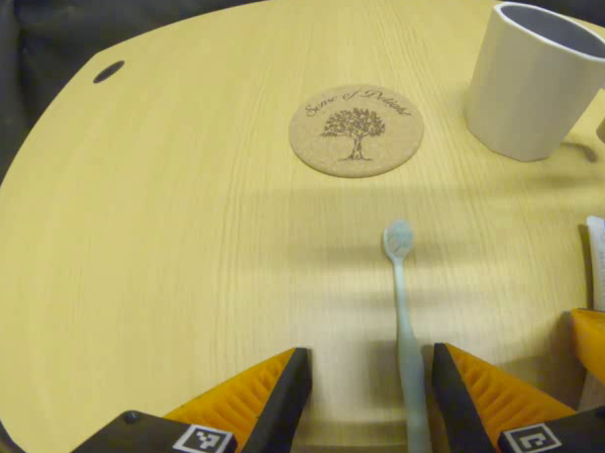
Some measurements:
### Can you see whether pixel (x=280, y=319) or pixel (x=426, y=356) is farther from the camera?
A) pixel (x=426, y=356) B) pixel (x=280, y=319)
B

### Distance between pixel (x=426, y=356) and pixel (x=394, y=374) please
0.7 inches

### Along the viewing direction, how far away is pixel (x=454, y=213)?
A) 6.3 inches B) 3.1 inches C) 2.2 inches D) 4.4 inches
A

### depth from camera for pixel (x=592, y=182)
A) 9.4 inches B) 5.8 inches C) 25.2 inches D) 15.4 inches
B

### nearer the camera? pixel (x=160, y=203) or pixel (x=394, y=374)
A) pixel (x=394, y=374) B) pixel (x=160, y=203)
A

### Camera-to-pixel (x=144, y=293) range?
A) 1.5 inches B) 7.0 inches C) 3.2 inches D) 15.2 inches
B

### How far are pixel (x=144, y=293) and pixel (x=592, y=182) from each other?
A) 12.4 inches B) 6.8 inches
A

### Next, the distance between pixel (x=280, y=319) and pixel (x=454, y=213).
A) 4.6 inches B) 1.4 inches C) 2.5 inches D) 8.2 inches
A

